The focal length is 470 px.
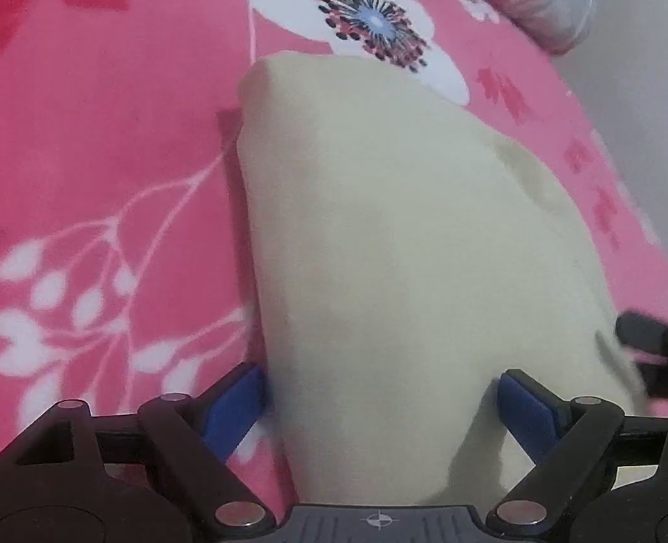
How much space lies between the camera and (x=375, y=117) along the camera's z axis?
18.7cm

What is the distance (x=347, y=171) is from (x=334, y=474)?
3.90 inches

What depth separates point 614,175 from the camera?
67.0 centimetres

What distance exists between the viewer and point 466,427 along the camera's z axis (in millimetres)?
135

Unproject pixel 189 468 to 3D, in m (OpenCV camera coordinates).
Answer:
(-0.025, 0.033, 0.074)

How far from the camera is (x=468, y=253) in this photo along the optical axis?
0.168 metres

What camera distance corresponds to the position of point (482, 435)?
136 mm

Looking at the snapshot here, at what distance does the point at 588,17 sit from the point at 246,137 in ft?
3.288

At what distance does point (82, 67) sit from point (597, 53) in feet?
5.973

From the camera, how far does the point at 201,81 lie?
0.722 ft

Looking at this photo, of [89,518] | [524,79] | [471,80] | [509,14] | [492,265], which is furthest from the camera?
[509,14]

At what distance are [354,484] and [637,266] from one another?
1.754 ft

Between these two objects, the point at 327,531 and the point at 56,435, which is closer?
the point at 327,531

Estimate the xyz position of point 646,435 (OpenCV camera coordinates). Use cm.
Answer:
(6.3, 3.4, 7.7)

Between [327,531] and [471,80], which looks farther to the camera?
[471,80]

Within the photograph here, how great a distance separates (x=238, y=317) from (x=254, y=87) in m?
0.096

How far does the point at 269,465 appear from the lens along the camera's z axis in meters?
0.135

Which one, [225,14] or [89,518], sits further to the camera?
[225,14]

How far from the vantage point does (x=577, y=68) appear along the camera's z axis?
4.965 ft

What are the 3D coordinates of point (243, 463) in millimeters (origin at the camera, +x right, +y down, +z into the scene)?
(-28, 57, 132)

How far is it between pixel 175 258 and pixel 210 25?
16.6cm

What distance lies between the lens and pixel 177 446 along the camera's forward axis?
0.081 m

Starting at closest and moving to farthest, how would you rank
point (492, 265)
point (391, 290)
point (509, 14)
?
point (391, 290), point (492, 265), point (509, 14)
